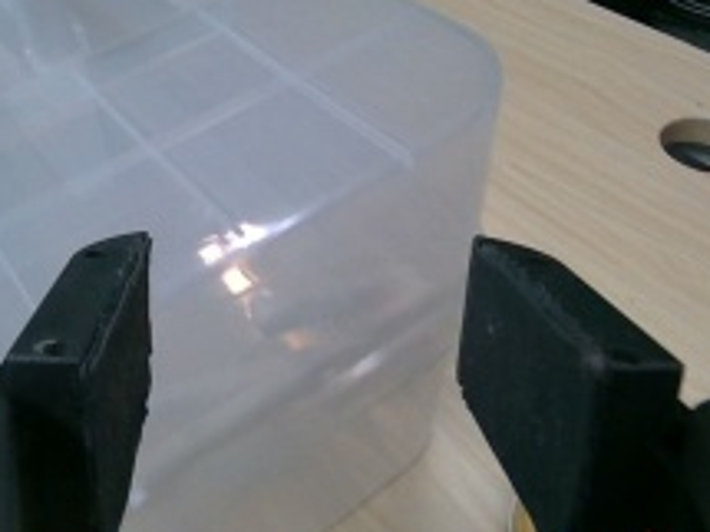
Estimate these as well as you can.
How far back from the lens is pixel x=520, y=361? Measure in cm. 9.1
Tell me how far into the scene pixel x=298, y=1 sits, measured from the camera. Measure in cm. 21.6
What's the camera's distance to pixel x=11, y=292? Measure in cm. 14.7
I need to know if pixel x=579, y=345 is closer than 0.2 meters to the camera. Yes.
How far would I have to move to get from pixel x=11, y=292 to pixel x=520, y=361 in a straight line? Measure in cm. 10.9
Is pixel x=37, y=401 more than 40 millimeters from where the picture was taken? Yes.
